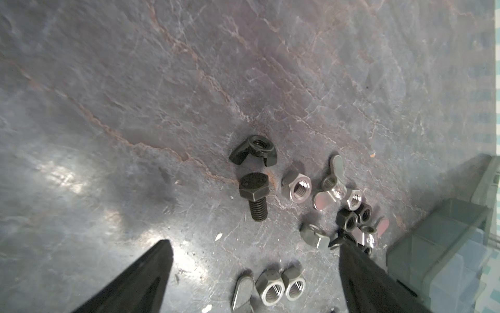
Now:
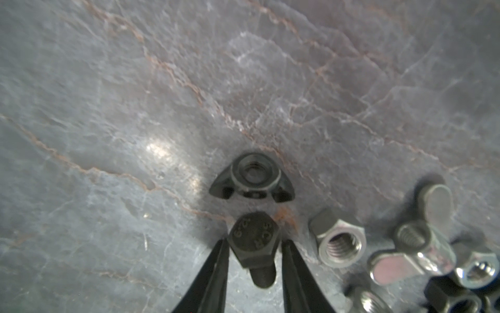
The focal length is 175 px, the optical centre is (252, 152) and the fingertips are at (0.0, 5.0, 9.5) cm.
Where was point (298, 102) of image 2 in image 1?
[278, 108]
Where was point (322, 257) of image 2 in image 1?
[292, 197]
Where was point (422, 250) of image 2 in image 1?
[334, 187]
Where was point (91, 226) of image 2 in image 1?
[125, 195]
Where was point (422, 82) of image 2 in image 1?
[328, 104]
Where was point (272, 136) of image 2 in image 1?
[264, 126]
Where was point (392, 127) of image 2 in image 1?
[318, 125]
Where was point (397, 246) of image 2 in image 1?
[323, 189]
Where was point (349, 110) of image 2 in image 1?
[300, 115]
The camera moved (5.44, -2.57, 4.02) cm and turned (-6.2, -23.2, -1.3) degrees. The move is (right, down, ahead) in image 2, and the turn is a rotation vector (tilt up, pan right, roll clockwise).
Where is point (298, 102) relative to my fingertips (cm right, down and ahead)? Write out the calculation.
In image 1: (278, 108)
Lens distortion: small
Corrected for the turn = (278, 108) rotated by (6.2, 23.2, 1.3) degrees = (364, 79)
Parallax in x = 364 - 298 = 66 px
Pixels from centre = 364 - 252 = 112 px
Depth = (focal length · move right - pixels from centre · move ahead) / parallax = (175 · 5.44 - 112 · 4.02) / 66 = (952 - 450.24) / 66 = 501.76 / 66 = 7.6 cm
Right of the camera ≈ 2.0 cm
Down from the camera ≈ -2.0 cm
From the fingertips = (right, down, depth) - fingertips = (2.0, -2.0, 7.6) - (0.0, 5.0, 9.5) = (2.0, -7.0, -1.9) cm
Is that point where the fingertips would close? no
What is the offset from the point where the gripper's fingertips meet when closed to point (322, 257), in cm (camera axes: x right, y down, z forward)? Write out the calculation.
In image 1: (292, 197)
Lens distortion: small
Corrected for the turn = (292, 197) rotated by (6.2, 23.2, 1.3) degrees = (376, 186)
Parallax in y = 186 - 257 = -71 px
Pixels from centre = 186 - 152 = 34 px
Depth = (focal length · move down - pixels from centre · move ahead) / parallax = (175 · (-2.57) - 34 · 4.02) / (-71) = (-449.75 - 136.68) / (-71) = -586.43 / (-71) = 8.3 cm
Right of the camera ≈ 3.3 cm
Down from the camera ≈ 4.7 cm
From the fingertips = (right, down, depth) - fingertips = (3.3, 4.7, 8.3) - (0.0, 5.0, 9.5) = (3.3, -0.3, -1.2) cm
Is that point where the fingertips would close? maybe
